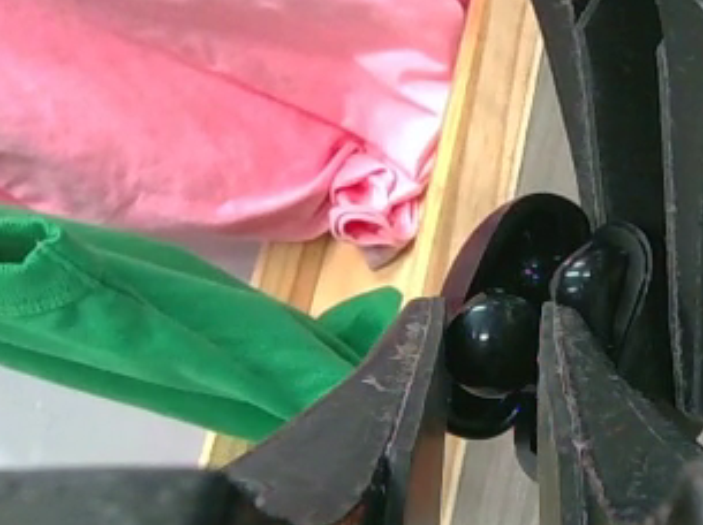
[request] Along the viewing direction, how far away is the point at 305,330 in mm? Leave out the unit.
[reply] 436
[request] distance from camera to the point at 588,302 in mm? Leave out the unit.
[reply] 144
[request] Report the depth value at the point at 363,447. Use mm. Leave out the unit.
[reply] 87
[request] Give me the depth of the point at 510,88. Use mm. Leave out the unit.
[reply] 543
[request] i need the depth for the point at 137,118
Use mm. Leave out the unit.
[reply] 616
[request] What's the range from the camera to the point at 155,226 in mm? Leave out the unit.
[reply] 633
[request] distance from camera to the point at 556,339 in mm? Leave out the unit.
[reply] 121
